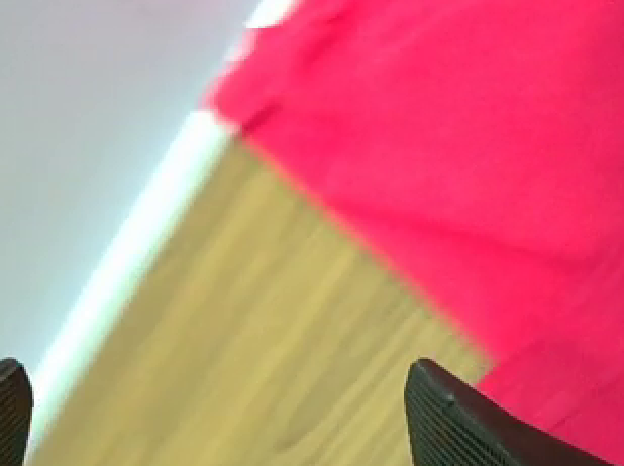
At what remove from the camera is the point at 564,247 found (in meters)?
0.272

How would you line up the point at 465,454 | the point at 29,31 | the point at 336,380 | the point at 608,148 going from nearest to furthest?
the point at 465,454, the point at 608,148, the point at 336,380, the point at 29,31

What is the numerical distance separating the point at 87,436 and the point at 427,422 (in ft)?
1.096

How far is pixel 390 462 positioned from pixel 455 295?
0.068 m

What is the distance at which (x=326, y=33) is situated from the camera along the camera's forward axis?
1.175ft

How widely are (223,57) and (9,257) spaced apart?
15.8 cm

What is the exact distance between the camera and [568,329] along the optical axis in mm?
266

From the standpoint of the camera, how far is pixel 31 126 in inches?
15.12

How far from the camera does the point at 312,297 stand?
1.131ft

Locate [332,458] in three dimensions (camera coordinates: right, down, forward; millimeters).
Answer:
(8, 92, 317)

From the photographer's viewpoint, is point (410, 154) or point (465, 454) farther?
point (410, 154)

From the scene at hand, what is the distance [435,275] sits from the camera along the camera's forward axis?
0.301 meters

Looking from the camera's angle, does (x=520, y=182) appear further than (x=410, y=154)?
No

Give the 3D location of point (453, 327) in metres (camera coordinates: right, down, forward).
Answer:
(0.052, 0.035, 0.297)

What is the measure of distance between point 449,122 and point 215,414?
17.0 cm

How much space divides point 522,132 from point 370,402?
11.7cm

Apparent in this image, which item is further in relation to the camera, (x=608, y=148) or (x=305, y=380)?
(x=305, y=380)

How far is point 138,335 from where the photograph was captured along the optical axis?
41.7cm

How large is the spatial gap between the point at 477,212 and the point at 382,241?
4.1 cm

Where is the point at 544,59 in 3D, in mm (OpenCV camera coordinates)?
(82, -61, 291)

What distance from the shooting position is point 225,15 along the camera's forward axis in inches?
16.18

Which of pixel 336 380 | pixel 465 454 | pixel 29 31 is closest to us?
pixel 465 454

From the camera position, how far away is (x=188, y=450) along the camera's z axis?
1.218 ft
